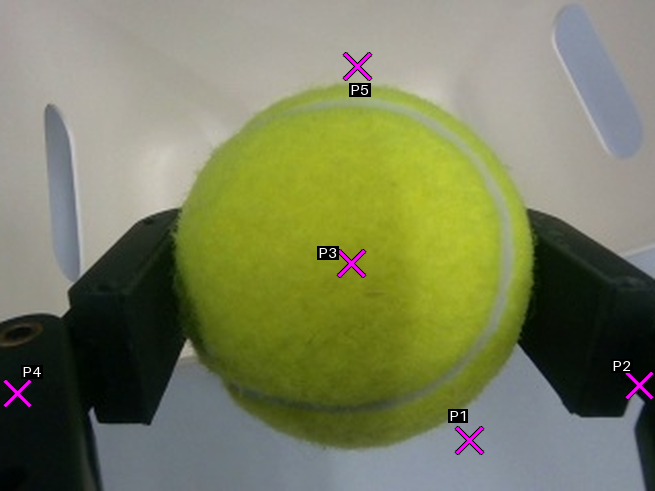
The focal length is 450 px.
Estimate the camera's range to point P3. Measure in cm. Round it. 5 centimeters
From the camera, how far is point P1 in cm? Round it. 25 centimeters
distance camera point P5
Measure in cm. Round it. 29 centimeters
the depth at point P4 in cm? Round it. 5 centimeters
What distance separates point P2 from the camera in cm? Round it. 7 centimeters
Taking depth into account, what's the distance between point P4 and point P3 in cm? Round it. 5 centimeters
